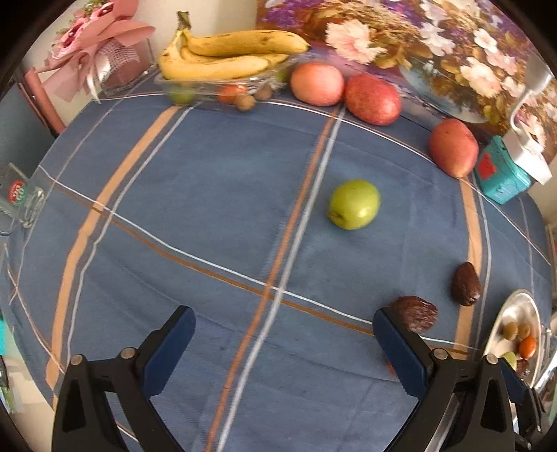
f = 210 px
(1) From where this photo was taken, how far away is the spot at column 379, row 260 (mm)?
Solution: 175
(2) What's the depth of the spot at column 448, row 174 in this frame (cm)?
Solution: 20.9
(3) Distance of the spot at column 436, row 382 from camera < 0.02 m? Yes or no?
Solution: No.
